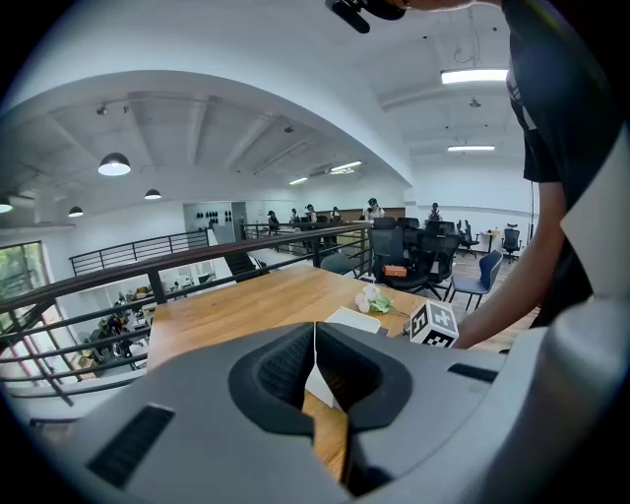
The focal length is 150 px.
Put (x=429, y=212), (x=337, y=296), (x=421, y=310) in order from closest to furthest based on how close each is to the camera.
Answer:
(x=421, y=310), (x=337, y=296), (x=429, y=212)

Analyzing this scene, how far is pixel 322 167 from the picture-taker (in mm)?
5656

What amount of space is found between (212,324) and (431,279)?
7.470 ft

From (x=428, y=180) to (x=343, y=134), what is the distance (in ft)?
14.60

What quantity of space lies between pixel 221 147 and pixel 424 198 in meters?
7.28

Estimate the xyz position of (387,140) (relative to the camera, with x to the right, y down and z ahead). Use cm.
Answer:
(153.8, -239.6, 259.0)

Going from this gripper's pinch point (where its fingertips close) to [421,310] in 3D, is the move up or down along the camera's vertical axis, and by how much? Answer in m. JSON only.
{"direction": "down", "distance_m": 0.058}

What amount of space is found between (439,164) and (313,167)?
4.76 meters

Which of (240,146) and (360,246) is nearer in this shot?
(360,246)

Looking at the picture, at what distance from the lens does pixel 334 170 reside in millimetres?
5372

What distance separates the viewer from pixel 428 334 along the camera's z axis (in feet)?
0.60

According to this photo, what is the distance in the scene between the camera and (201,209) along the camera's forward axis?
5385 millimetres

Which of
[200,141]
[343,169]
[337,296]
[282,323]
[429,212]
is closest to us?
[282,323]

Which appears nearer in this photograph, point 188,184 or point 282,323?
point 282,323

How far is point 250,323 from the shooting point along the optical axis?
50.6 centimetres

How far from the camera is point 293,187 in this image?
6104 millimetres

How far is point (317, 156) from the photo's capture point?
518.7cm

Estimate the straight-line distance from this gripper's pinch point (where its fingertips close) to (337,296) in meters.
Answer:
0.62

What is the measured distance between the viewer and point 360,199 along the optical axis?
562.6 cm

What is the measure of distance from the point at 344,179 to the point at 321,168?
3.481 ft

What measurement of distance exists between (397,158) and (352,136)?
2175 millimetres

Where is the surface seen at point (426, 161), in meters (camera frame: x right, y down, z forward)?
(3.817, -3.085, 3.974)

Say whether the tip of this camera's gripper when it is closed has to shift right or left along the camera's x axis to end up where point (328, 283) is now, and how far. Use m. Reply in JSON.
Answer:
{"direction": "right", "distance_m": 0.063}

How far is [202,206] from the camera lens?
17.715ft

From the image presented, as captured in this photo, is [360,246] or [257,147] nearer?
[360,246]

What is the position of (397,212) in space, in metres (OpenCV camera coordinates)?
(3.097, -1.492, 5.174)

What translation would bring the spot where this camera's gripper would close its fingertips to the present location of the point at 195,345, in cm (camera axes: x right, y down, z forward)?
(-40.7, 25.8, 25.3)
